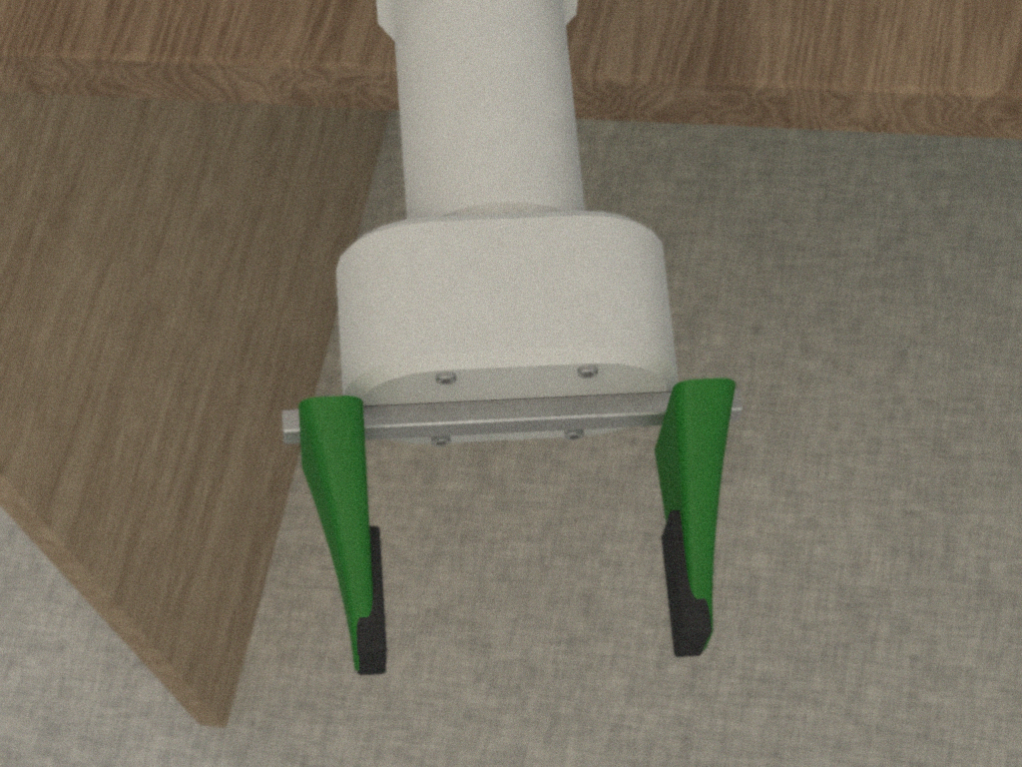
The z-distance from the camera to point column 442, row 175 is 591 millimeters.
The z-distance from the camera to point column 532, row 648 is 1602 millimeters.
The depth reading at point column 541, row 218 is 579 millimeters.
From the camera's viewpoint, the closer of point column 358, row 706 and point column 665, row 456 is point column 665, row 456.
